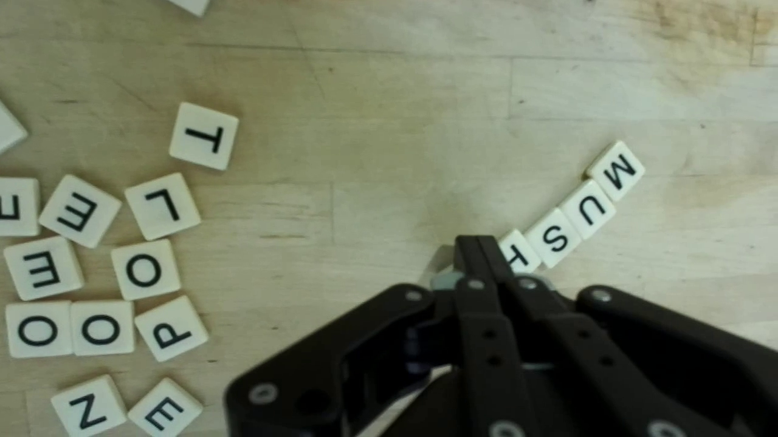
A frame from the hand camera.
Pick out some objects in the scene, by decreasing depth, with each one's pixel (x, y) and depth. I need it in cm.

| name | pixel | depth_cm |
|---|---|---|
| white letter tile | [588, 208] | 18.1 |
| white letter tile | [617, 170] | 18.1 |
| white letter tile | [553, 237] | 18.0 |
| white letter tile | [168, 409] | 16.0 |
| white letter tile | [171, 329] | 15.6 |
| white letter tile | [95, 406] | 15.5 |
| white letter tile | [146, 269] | 15.2 |
| white letter tile | [99, 327] | 15.1 |
| white letter tile | [165, 206] | 15.0 |
| white letter tile | [202, 136] | 14.9 |
| white letter tile | [35, 329] | 14.8 |
| white letter tile | [39, 269] | 14.5 |
| white letter tile | [81, 212] | 14.5 |
| white letter tile | [19, 197] | 14.1 |
| white letter tile | [12, 132] | 13.9 |

